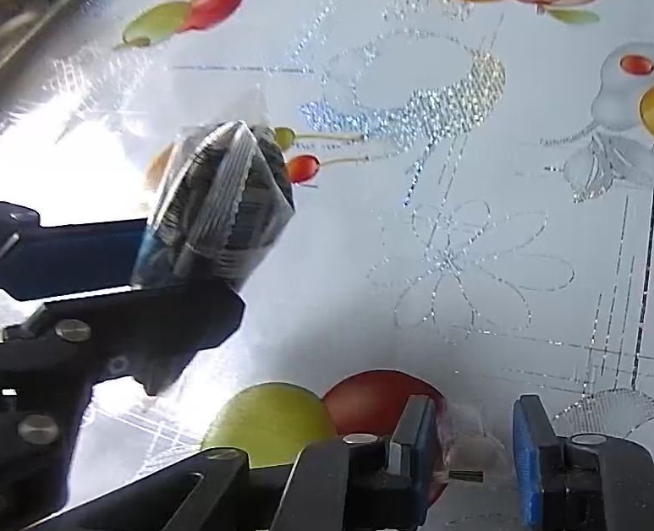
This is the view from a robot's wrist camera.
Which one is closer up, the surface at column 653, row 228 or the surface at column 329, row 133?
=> The surface at column 653, row 228, by the look of it.
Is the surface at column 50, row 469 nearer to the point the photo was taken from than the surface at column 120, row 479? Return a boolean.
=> true
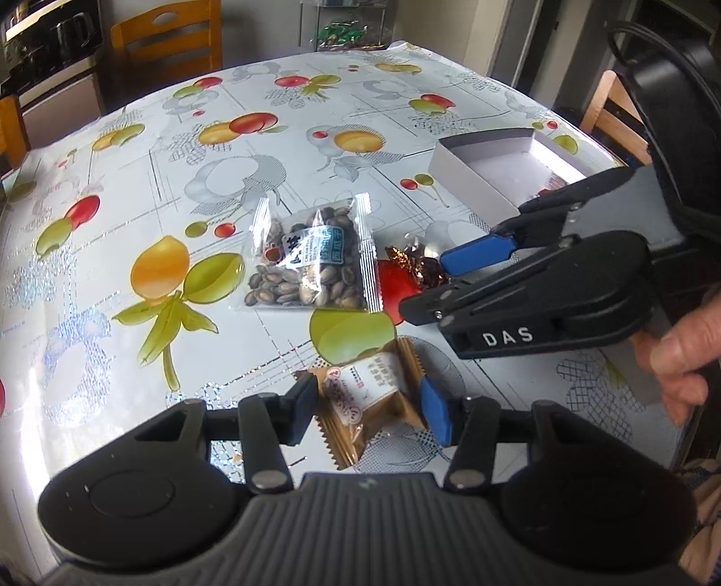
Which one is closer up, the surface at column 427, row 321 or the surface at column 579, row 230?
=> The surface at column 579, row 230, by the look of it.
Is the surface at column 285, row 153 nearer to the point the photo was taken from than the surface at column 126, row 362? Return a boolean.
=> false
